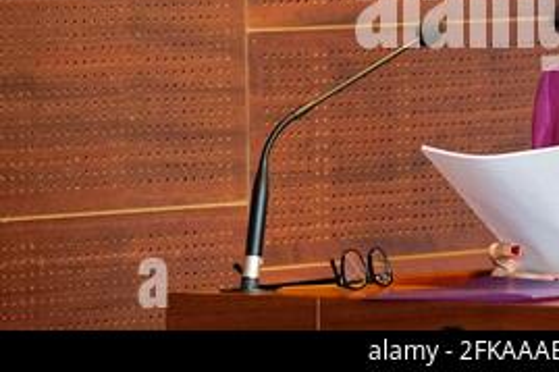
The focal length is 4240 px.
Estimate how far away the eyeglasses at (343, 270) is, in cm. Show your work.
Endpoints: (258, 285), (394, 276)
Actual size ≈ 20.6 cm
Size in pixels = sqrt((394 - 258)^2 + (285 - 276)^2) = 136 px
Distance from the camera = focal length * actual size / size in pixels = 4240 * 20.6 / 136 = 642.2 cm
